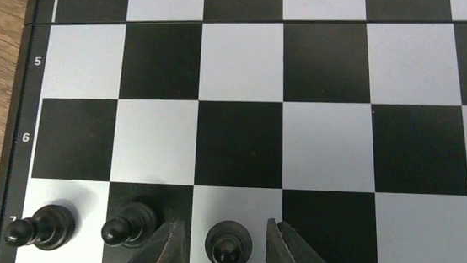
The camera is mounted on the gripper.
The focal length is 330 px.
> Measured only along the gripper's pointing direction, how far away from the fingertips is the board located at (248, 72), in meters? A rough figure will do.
0.05 meters.
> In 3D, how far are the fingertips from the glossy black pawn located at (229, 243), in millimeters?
9 millimeters.
